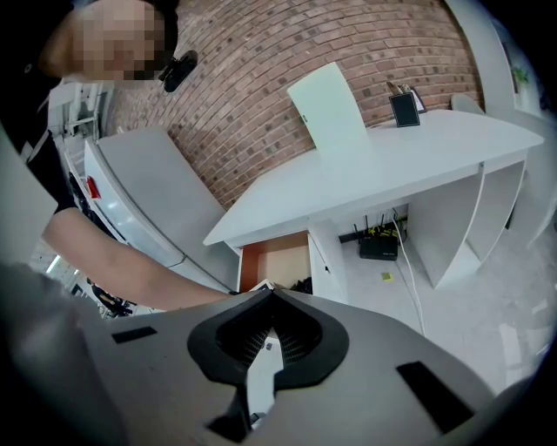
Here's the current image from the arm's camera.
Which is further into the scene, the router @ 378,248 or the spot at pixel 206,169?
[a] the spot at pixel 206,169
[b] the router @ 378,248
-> [a]
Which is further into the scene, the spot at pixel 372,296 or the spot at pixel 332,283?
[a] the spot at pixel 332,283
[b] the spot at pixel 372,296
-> [b]
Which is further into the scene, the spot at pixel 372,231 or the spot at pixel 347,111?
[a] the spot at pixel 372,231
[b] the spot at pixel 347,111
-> [a]
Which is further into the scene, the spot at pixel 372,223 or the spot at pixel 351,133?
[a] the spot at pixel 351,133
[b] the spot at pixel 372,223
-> [b]
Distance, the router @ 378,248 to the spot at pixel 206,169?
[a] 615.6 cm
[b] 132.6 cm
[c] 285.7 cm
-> [b]
